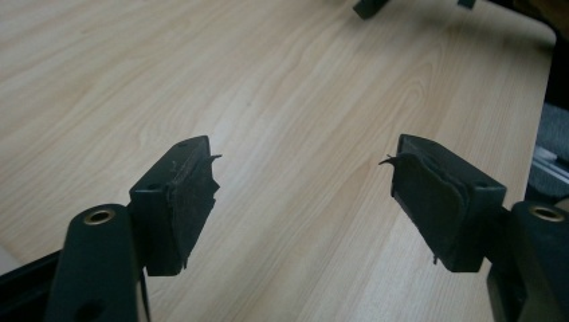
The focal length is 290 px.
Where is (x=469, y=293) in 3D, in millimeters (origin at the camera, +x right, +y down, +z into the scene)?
(122, 87, 189)

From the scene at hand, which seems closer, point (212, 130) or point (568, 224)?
point (568, 224)

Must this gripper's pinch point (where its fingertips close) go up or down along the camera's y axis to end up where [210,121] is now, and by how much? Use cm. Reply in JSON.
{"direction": "up", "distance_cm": 3.9}

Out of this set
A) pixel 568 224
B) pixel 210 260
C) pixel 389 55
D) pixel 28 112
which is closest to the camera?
pixel 568 224

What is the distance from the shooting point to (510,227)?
66 mm

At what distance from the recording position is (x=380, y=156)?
239 mm

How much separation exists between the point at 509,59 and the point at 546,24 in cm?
12.0

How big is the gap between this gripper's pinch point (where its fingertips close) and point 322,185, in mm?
108

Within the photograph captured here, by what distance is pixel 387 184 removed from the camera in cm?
22.6

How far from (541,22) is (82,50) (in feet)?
1.816

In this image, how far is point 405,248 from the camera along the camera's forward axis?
20.1 cm

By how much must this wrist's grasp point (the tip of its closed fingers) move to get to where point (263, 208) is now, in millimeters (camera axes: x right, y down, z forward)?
(-24, 27, 92)

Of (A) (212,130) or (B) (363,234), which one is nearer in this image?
(B) (363,234)

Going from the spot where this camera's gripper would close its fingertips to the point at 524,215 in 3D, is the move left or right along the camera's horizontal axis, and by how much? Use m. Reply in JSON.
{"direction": "right", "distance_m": 0.043}

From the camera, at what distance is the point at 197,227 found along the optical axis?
8.8cm

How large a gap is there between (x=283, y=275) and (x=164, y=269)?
12.0cm

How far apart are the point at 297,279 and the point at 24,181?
0.198 metres

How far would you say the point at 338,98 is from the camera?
0.269 metres

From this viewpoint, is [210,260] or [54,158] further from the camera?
[54,158]

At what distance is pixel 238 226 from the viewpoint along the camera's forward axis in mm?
196

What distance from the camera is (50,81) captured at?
0.249m

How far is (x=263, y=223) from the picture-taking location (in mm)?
199

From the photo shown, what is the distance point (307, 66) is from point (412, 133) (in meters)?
0.119

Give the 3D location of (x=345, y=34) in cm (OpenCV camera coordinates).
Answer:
(7.0, -14.2, 32.6)

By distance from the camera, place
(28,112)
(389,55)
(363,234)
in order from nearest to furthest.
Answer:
(363,234)
(28,112)
(389,55)

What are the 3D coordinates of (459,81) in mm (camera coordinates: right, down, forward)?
(184, -83, 301)
